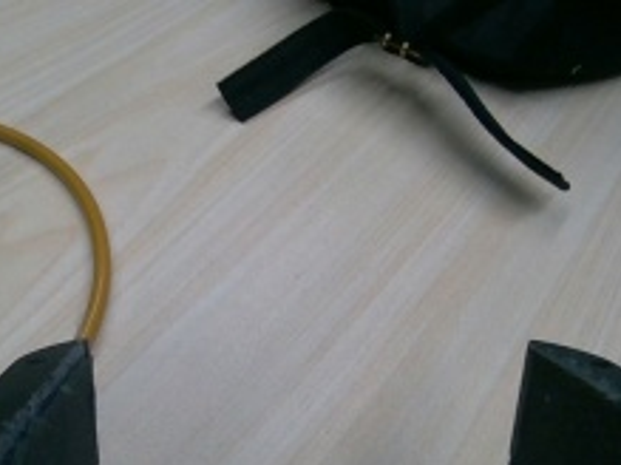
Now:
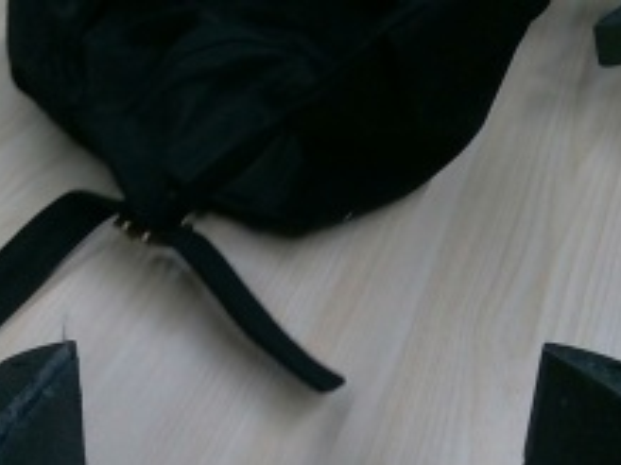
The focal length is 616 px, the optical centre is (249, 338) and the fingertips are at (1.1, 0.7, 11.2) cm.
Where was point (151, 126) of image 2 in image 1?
out of view
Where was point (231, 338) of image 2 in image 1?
[461, 150]
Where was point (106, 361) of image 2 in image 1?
[349, 151]
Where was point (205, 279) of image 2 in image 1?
[454, 88]
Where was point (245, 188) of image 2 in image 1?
[483, 34]
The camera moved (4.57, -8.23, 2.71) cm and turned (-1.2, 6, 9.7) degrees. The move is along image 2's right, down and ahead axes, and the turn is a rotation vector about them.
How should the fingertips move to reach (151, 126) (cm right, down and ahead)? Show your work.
Match in image 1: out of view, so can't triangulate
Depth by eye ~ 23.7 cm
Right of the camera = (x - centre x) * depth / focal length = (151 - 249) * 23.7 / 616 = -3.8 cm
Down from the camera = (y - centre y) * depth / focal length = (126 - 338) * 23.7 / 616 = -8.2 cm
Offset = (right, down, depth) - fingertips = (-3.8, -8.2, 23.7) - (1.1, 0.7, 11.2) = (-4.9, -8.9, 12.5) cm
Would the fingertips close on that exact spot? no
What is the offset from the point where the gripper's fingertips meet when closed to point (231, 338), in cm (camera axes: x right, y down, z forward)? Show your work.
Match in image 1: (461, 150)
Lens distortion: small
With the camera's turn undone = (461, 150) rotated by (1.2, -6, -9.7) degrees = (358, 114)
Disparity in y = 114 - 338 = -224 px
Pixels from centre = 114 - 338 = -224 px
Depth = (focal length * move down - pixels from centre * move ahead) / disparity = (616 * (-8.23) - (-224) * 2.71) / (-224) = (-5069.68 - (-607.04)) / (-224) = -4462.64 / (-224) = 19.9 cm
Right of the camera = (x - centre x) * depth / focal length = (231 - 249) * 19.9 / 616 = -0.6 cm
Down from the camera = (y - centre y) * depth / focal length = (338 - 338) * 19.9 / 616 = 0.0 cm
Offset = (right, down, depth) - fingertips = (-0.6, 0.0, 19.9) - (1.1, 0.7, 11.2) = (-1.7, -0.7, 8.7) cm
Would the fingertips close on that exact spot? no
